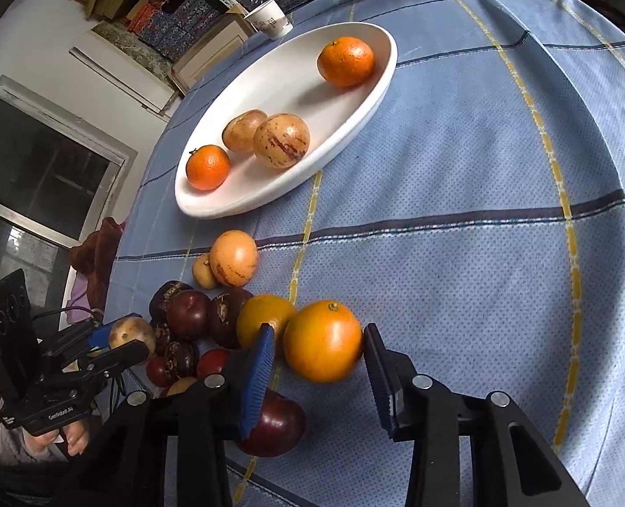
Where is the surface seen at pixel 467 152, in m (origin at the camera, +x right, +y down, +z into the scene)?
(0.089, -0.059, 0.128)

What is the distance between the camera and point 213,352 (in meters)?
0.158

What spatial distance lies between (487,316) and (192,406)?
4.67 inches

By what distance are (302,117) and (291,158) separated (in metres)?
0.067

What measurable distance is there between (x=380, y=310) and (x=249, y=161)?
7.13 inches

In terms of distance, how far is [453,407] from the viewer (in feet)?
0.197

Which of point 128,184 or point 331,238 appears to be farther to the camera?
point 128,184

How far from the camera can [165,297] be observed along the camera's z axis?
0.217 meters

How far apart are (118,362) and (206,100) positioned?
535mm

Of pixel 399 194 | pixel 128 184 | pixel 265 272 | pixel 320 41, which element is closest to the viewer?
pixel 399 194

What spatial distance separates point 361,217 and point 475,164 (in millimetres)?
75

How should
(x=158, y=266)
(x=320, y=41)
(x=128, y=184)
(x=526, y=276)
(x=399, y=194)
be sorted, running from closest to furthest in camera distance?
(x=526, y=276) → (x=399, y=194) → (x=320, y=41) → (x=158, y=266) → (x=128, y=184)

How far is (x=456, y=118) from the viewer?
139 millimetres

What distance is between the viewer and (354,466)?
101 mm

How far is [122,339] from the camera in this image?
16.6 cm

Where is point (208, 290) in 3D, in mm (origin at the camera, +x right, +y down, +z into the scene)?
(-88, 31, 214)

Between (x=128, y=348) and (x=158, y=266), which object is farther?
(x=158, y=266)

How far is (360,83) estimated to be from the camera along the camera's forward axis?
0.616ft

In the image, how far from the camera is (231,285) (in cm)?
18.1

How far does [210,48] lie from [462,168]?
5.062 ft

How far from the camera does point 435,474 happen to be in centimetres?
3.9

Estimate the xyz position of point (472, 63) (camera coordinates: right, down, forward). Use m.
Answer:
(0.124, -0.152, 0.143)
